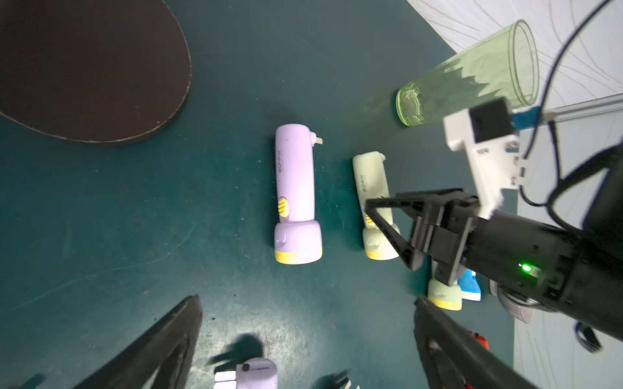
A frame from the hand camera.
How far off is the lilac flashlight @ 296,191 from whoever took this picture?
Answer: 7.9 in
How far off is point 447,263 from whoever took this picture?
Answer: 7.0 in
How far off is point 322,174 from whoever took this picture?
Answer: 10.2 in
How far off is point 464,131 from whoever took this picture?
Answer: 6.6 in
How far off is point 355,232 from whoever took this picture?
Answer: 11.2 in
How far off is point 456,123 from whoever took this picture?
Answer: 6.8 in
